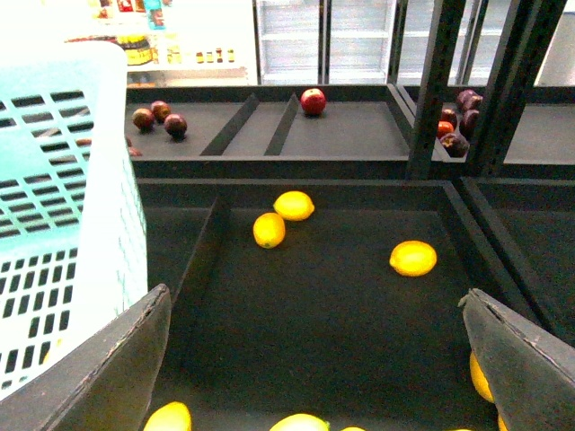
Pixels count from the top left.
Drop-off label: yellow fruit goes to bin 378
Q1. Is the basket wall @ <64, 179> more remote from the camera than pixel <162, 299>?
A1. Yep

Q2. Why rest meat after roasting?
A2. Resting lets the juices settle, so less runs out when the meat is cut.

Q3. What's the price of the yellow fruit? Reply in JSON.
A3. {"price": null, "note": "can't tell from the photo"}

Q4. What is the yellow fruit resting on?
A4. It is resting on a dark, black surface divided into sections.

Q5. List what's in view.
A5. Yellow fruit, red fruit, pale slotted basket, black bins, gripper fingers

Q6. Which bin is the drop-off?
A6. Bin 378

